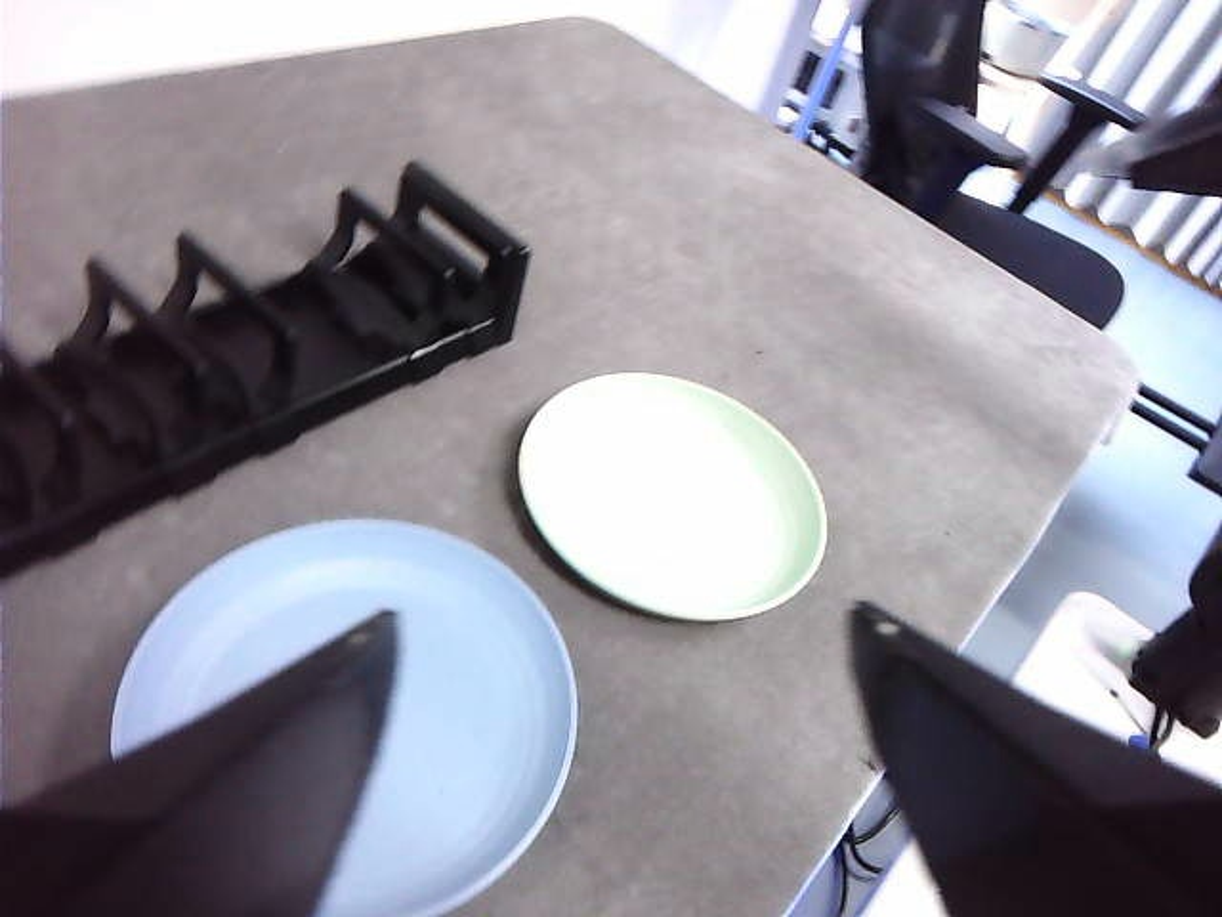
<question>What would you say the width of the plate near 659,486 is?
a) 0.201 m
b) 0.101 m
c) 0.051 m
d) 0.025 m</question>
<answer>a</answer>
